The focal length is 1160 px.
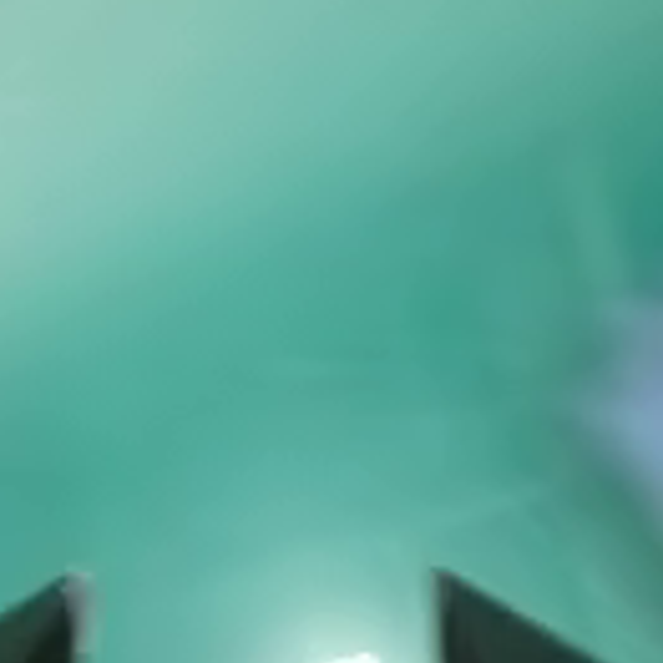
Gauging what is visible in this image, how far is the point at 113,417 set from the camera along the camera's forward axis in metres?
0.520

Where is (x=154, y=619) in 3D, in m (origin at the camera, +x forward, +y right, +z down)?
(0.502, -0.078, 0.128)

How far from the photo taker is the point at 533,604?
0.442 metres

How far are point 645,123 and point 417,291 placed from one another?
103mm

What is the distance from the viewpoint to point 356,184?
491mm

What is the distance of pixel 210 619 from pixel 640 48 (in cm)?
28.5

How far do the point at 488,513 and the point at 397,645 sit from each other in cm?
6.4

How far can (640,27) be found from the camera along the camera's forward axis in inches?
18.27

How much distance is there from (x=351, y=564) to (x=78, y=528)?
136mm

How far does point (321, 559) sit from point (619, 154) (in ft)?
0.640

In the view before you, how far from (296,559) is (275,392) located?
0.234 feet

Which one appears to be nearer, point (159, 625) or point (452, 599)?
point (452, 599)

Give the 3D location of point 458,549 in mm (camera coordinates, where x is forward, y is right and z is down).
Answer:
(456, 49, 85)

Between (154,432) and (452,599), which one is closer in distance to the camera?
(452,599)

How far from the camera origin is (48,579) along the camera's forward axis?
0.522 meters

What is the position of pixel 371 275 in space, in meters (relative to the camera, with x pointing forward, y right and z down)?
(0.486, 0.016, -0.023)

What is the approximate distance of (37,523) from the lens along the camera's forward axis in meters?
0.533

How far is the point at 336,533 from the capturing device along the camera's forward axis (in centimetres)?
47.5

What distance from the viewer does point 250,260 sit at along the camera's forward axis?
0.504 metres

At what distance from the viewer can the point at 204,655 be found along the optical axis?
0.490 m

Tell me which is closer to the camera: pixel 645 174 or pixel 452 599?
pixel 452 599
